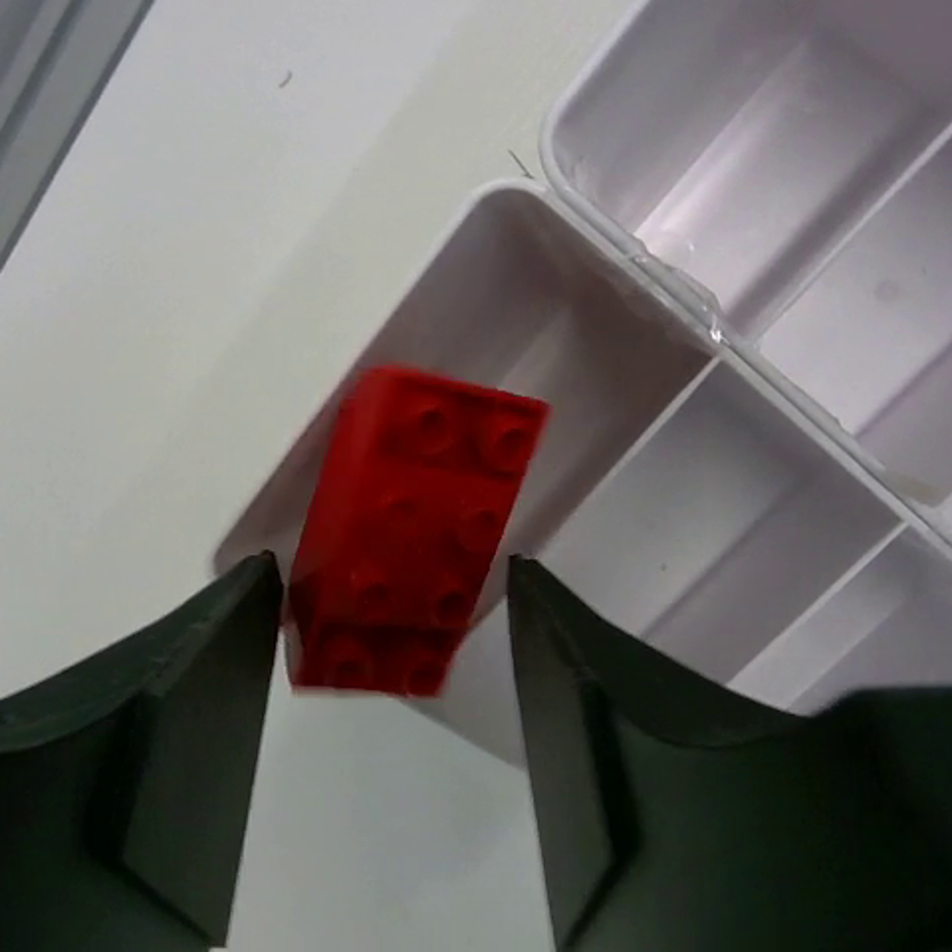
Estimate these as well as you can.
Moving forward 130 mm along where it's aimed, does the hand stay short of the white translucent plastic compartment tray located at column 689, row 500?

no

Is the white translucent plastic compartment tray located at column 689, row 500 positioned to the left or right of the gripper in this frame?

right

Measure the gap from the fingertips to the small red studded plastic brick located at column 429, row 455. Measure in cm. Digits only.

3.3

